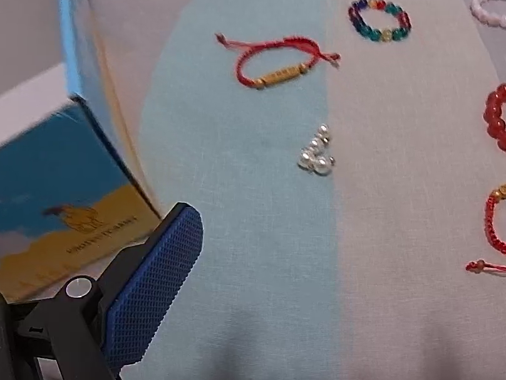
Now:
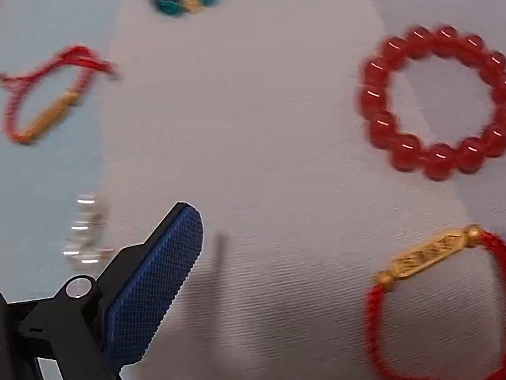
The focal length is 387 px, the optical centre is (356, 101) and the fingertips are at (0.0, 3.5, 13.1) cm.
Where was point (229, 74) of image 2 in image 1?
[413, 82]
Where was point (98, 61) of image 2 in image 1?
[320, 51]
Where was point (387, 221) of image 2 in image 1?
[496, 171]
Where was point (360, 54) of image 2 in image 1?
[487, 90]
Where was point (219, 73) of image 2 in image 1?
[406, 80]
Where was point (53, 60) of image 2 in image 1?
[276, 40]
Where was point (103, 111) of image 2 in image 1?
[326, 82]
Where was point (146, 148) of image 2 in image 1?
[361, 109]
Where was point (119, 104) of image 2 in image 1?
[338, 81]
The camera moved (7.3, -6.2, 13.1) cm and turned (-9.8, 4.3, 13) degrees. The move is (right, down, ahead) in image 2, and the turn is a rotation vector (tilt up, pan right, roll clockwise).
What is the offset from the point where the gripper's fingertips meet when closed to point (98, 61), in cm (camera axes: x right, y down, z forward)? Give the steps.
Same point in image 1: (320, 51)
Lens distortion: too large to triangulate
Estimated depth: about 17.5 cm
Right of the camera: about -14.0 cm
Down from the camera: about -2.2 cm
From the fingertips = (right, down, depth) - fingertips = (-14.0, -2.2, 17.5) - (0.0, 3.5, 13.1) = (-14.0, -5.7, 4.4) cm
Between the fingers? no
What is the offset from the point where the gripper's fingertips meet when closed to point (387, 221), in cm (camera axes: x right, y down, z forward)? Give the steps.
Same point in image 1: (496, 171)
Lens distortion: small
Corrected for the turn = (496, 171) rotated by (9.8, -4.3, -13) degrees = (467, 75)
Shift in y = 75 - 221 = -146 px
Pixels from centre = 75 - 101 = -26 px
Depth = (focal length * move down - pixels from centre * move ahead) / shift = (387 * (-6.2) - (-26) * 13.1) / (-146) = (-2399.4 - (-340.6)) / (-146) = -2058.8 / (-146) = 14.1 cm
Right of the camera = (x - centre x) * depth / focal length = (387 - 356) * 14.1 / 387 = 1.1 cm
Down from the camera = (y - centre y) * depth / focal length = (221 - 101) * 14.1 / 387 = 4.4 cm
From the fingertips = (right, down, depth) - fingertips = (1.1, 4.4, 14.1) - (0.0, 3.5, 13.1) = (1.1, 0.9, 1.0) cm
Between the fingers? maybe
